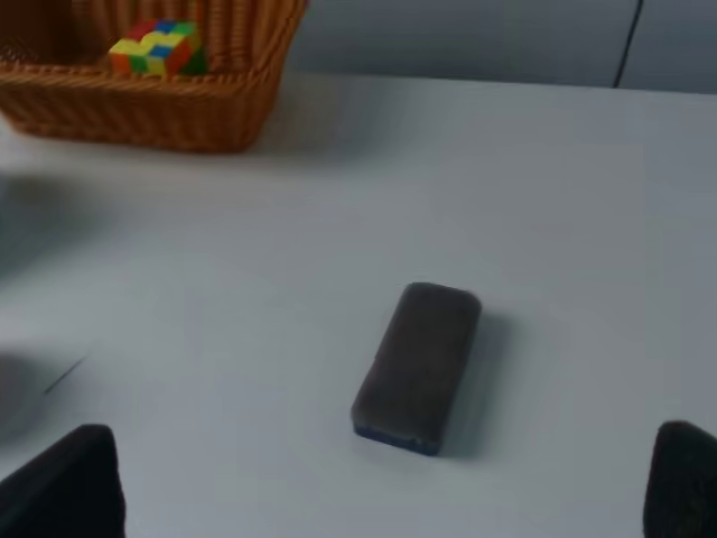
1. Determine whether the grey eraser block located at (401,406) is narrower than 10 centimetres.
yes
